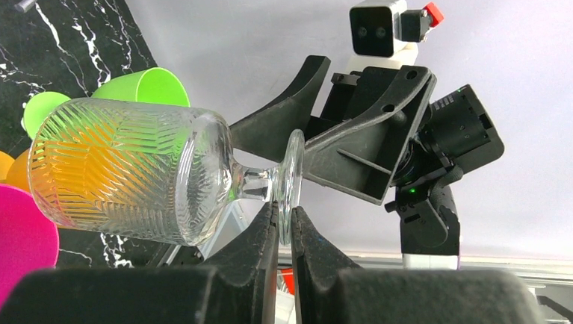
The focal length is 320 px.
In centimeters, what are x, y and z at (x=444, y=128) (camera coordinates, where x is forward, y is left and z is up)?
(28.6, -14.1, 3.0)

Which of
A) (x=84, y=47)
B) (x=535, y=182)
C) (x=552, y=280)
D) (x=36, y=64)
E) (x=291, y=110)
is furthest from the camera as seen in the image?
(x=552, y=280)

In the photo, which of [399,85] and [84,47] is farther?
[84,47]

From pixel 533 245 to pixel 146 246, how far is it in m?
0.733

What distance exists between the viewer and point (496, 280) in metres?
0.033

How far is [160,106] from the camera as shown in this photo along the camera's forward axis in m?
0.152

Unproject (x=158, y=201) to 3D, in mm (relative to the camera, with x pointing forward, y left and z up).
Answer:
(131, 52, -16)

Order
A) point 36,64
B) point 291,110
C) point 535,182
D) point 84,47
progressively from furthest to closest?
point 535,182 > point 84,47 > point 36,64 > point 291,110

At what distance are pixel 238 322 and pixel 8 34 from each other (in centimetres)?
45.3

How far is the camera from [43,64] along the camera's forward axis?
385mm

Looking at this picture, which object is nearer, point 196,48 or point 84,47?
point 84,47

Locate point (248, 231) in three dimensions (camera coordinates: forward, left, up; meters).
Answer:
(0.105, 0.012, -0.023)

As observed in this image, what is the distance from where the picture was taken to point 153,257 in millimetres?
535

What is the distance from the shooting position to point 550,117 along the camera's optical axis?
1.511 ft

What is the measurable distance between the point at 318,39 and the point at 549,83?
0.327 metres

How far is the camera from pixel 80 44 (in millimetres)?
431

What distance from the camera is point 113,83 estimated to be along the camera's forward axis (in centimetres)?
32.2

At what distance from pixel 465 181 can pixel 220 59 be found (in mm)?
483

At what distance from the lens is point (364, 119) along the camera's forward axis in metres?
0.208

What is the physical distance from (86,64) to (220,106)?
235mm

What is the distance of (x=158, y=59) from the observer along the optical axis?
1.880ft

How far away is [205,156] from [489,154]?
0.266 meters

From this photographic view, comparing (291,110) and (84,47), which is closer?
(291,110)
